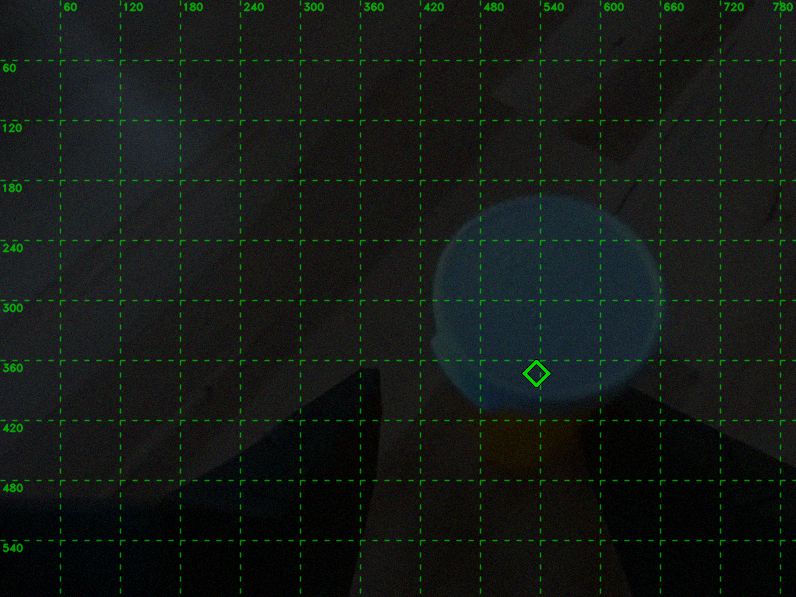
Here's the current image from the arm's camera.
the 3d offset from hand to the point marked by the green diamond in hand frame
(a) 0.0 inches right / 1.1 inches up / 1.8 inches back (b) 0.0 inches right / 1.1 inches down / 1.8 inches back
(a)
